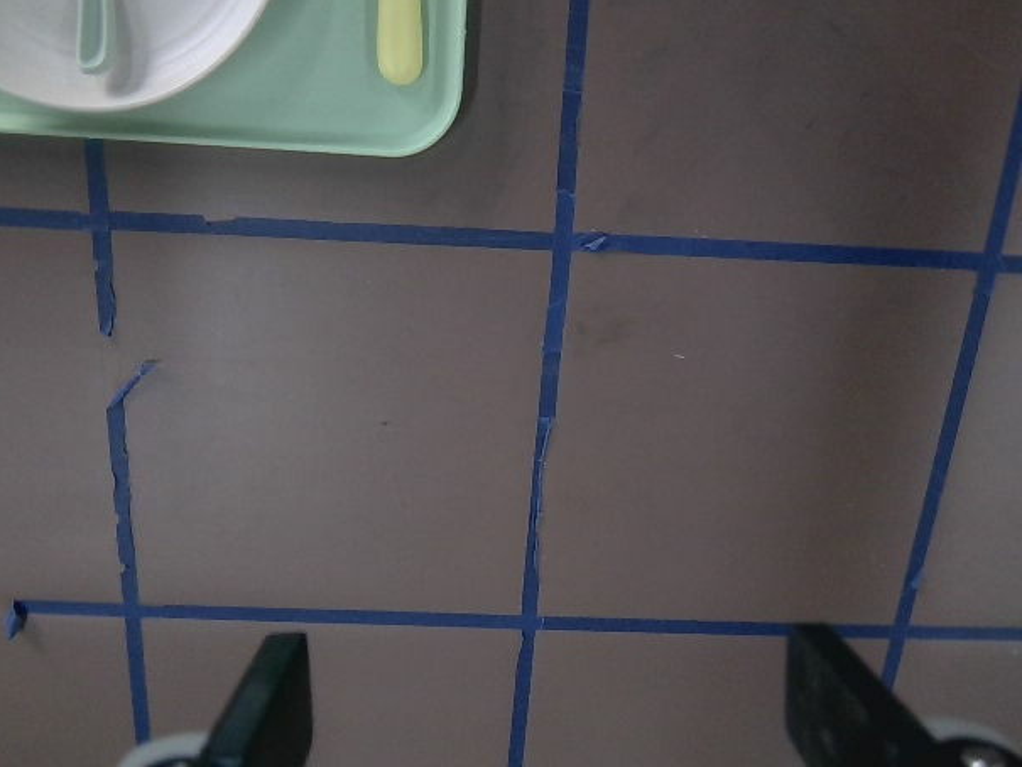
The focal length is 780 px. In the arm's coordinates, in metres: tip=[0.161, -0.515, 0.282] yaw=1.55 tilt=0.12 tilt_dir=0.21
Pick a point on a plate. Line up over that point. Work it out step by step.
Plate: at (195, 16)
Spot straight below the gripper: (495, 354)
Gap right in the image: about -0.143 m
Gap up in the image: about 0.176 m
Image right, in the arm's axes = (cos(yaw), sin(yaw)) = (cos(1.55), sin(1.55)) = (0.021, 1.000)
Image up, in the arm's axes = (-sin(yaw), cos(yaw)) = (-1.000, 0.021)
Move = gap right * image right + gap up * image up = -0.143 * (0.021, 1.000) + 0.176 * (-1.000, 0.021) = (-0.179, -0.139) m
New position = tip + move = (0.161, -0.515) + (-0.179, -0.139) = (-0.018, -0.654) m
Distance to move = sqrt((-0.179)^2 + (-0.139)^2) = 0.227 m
Lined up before moving (within 0.02 m)? 0.227 >= 0.02, so no
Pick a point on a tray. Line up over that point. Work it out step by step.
Tray: at (279, 117)
Spot straight below the gripper: (495, 354)
Gap right in the image: about -0.107 m
Gap up in the image: about 0.129 m
Image right, in the arm's axes = (cos(yaw), sin(yaw)) = (cos(1.55), sin(1.55)) = (0.021, 1.000)
Image up, in the arm's axes = (-sin(yaw), cos(yaw)) = (-1.000, 0.021)
Move = gap right * image right + gap up * image up = -0.107 * (0.021, 1.000) + 0.129 * (-1.000, 0.021) = (-0.131, -0.104) m
New position = tip + move = (0.161, -0.515) + (-0.131, -0.104) = (0.030, -0.619) m
Distance to move = sqrt((-0.131)^2 + (-0.104)^2) = 0.167 m
Lined up before moving (within 0.02 m)? 0.167 >= 0.02, so no
